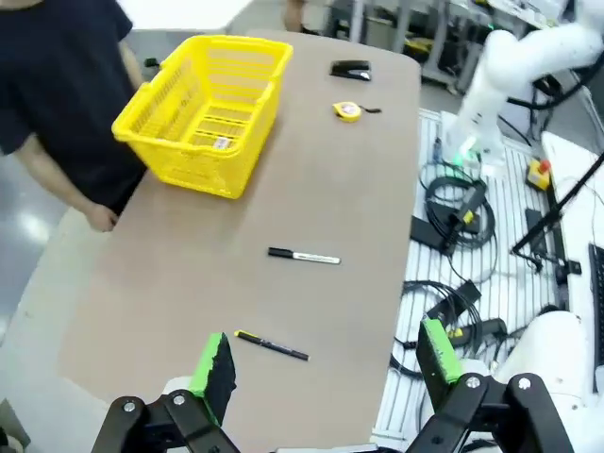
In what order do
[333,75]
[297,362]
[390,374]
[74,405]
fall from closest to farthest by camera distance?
1. [297,362]
2. [390,374]
3. [333,75]
4. [74,405]

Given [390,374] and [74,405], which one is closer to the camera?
[390,374]

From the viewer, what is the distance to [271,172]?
0.728 metres

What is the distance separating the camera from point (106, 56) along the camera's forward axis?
59.9cm

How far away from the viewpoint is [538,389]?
82mm

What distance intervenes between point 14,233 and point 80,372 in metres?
1.726

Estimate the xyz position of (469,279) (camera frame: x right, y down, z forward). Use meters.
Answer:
(0.413, 0.098, 0.793)

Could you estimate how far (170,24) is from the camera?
977 mm

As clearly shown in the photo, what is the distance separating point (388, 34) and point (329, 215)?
102.40 inches

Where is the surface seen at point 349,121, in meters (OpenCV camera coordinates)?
(0.110, -0.303, 0.821)

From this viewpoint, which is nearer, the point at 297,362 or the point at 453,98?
the point at 297,362

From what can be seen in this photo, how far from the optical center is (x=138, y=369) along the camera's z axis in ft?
1.700

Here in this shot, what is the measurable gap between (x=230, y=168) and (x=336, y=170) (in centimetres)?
26.1

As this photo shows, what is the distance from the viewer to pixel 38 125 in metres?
0.555

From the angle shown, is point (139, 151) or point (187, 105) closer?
point (139, 151)

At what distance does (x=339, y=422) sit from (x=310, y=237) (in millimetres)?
346

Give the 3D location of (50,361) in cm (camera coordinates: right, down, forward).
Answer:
(-123.4, 58.3, 124.5)

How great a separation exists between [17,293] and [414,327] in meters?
1.941

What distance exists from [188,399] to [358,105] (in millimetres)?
885

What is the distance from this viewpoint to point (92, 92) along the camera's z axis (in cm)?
61.2

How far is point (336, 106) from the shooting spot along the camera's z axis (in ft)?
2.698

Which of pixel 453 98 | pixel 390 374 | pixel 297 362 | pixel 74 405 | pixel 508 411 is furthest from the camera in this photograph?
pixel 453 98

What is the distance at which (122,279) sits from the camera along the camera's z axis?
0.591 m
